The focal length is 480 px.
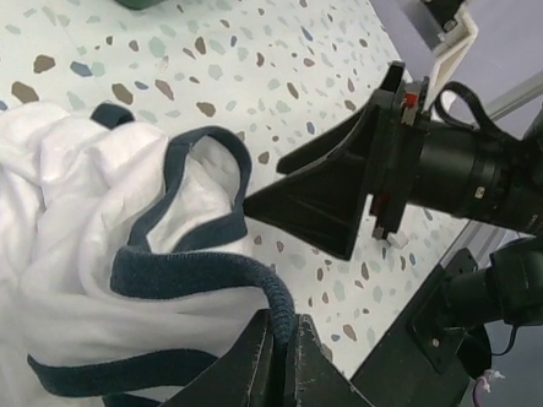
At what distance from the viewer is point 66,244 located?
0.777ft

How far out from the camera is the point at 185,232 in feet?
0.87

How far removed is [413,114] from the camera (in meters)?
0.26

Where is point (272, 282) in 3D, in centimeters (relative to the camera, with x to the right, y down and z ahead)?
(0.0, 2.2, 13.3)

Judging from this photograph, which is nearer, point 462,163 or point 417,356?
point 462,163

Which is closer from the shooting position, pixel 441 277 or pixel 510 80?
pixel 441 277

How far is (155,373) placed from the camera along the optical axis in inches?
7.01

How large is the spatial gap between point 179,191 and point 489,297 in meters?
0.38

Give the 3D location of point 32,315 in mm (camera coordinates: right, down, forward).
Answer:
(-101, 48, 207)

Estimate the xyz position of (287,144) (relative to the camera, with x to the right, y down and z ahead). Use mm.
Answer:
(17, -60, 493)

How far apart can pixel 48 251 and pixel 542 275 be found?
43.7cm

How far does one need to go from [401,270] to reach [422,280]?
41 mm

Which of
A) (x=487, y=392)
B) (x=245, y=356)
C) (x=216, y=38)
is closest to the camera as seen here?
(x=245, y=356)

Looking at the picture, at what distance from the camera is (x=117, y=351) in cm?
18.5

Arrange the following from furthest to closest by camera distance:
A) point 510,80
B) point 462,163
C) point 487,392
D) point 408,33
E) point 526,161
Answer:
point 408,33
point 510,80
point 487,392
point 462,163
point 526,161

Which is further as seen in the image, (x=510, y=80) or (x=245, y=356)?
(x=510, y=80)

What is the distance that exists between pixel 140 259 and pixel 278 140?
0.33 meters

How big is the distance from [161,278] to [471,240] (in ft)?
1.96

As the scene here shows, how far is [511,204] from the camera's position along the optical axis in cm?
27.8

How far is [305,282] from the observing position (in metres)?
0.44

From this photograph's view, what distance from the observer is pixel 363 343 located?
1.488ft

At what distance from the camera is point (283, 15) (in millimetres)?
577

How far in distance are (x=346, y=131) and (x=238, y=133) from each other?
0.415 feet
